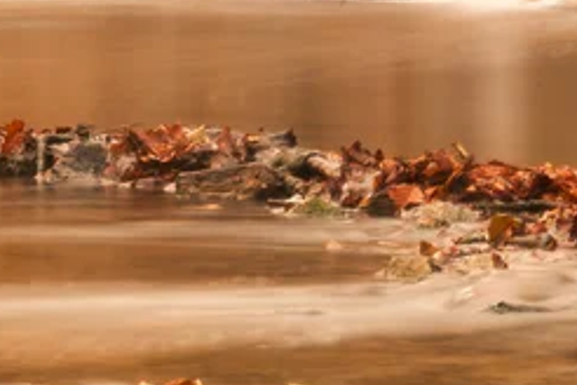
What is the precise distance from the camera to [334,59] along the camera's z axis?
71.5ft

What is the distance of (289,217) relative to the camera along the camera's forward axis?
11188 millimetres

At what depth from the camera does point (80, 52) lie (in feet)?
74.2

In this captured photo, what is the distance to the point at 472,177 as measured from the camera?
11476 millimetres

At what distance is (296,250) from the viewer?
396 inches

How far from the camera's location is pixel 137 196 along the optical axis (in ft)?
39.8

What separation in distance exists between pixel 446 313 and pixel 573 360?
0.99 meters

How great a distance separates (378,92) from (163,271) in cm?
951

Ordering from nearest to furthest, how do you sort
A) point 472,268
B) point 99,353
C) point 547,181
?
point 99,353 < point 472,268 < point 547,181

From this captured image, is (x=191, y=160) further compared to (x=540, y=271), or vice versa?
(x=191, y=160)

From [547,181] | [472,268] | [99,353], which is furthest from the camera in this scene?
[547,181]

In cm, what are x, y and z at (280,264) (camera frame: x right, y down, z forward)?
(-4, 34, 965)

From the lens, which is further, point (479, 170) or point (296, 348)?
point (479, 170)

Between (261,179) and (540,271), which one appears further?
(261,179)

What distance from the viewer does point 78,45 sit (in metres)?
23.4

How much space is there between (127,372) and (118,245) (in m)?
2.95

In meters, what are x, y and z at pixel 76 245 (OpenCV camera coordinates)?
(-1.07, 0.27, 10.32)

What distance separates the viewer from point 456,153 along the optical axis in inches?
469

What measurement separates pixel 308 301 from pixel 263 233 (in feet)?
6.50

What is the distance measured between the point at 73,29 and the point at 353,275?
16.5 meters

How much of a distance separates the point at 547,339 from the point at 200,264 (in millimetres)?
2298

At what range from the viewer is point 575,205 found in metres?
10.3

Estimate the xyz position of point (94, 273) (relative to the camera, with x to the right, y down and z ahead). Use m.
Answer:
(-0.90, 0.37, 9.49)
